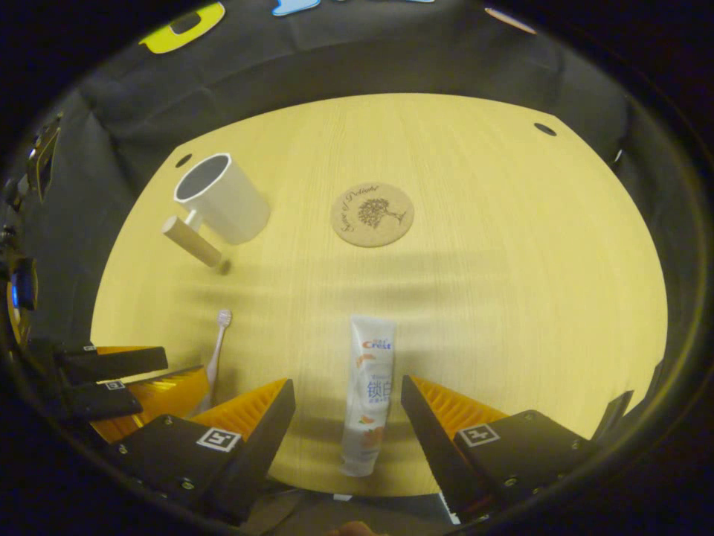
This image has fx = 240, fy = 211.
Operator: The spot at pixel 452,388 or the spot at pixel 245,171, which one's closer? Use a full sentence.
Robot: Out of the spot at pixel 245,171 and the spot at pixel 452,388, closest to the camera is the spot at pixel 452,388.
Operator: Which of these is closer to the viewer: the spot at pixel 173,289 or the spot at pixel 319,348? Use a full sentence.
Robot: Of the spot at pixel 173,289 and the spot at pixel 319,348, the shallower in depth is the spot at pixel 319,348.
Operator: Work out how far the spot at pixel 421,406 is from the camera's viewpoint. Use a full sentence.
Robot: In camera coordinates, the spot at pixel 421,406 has a depth of 11 centimeters.
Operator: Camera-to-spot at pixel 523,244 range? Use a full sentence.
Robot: Along the camera's viewing axis, the spot at pixel 523,244 is 22 centimeters out.
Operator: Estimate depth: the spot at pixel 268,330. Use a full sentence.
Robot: The spot at pixel 268,330 appears at a camera distance of 22 centimeters.
